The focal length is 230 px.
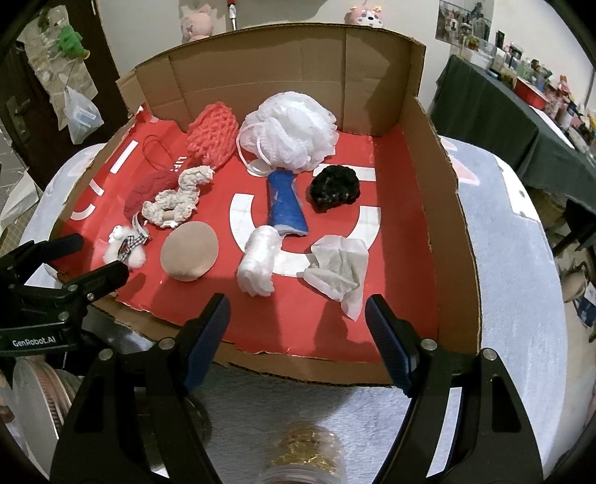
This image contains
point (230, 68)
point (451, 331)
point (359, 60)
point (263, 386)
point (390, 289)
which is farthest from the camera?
point (230, 68)

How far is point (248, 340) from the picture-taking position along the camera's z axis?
0.465ft

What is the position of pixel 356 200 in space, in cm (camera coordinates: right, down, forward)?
(5.6, -3.4, 20.6)

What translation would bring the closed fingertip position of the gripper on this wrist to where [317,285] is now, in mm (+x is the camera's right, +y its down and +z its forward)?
(14, -4, 24)

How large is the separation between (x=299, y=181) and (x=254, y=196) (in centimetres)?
4.7

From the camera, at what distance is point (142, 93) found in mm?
228

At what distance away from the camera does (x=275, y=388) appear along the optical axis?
0.425 ft

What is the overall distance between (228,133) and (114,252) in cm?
17.5

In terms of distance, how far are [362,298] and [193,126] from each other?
231mm

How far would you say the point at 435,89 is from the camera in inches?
32.12

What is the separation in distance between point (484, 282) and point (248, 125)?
0.905 feet

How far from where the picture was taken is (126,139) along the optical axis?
0.229 meters

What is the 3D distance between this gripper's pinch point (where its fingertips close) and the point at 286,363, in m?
0.038

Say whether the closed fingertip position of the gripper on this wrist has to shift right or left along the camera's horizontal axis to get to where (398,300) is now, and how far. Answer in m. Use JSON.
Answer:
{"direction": "right", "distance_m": 0.073}

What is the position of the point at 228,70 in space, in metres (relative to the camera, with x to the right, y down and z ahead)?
(-0.079, -0.195, 0.208)

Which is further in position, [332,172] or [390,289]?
[332,172]

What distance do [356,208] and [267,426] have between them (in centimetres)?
19.0

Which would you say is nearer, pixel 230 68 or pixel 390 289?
pixel 390 289

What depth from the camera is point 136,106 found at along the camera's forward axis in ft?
0.743

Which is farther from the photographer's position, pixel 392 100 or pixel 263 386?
pixel 392 100

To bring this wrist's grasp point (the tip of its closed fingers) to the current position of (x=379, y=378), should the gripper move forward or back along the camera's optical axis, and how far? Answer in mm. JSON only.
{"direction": "back", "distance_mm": 33}

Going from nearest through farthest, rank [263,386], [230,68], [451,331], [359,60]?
[451,331]
[263,386]
[359,60]
[230,68]

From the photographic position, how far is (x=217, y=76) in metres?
0.216

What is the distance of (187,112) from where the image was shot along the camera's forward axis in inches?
10.29

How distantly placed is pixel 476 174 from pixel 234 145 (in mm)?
304

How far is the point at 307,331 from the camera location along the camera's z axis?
14.7 centimetres

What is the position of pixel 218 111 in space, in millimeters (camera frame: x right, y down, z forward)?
(-85, -139, 215)
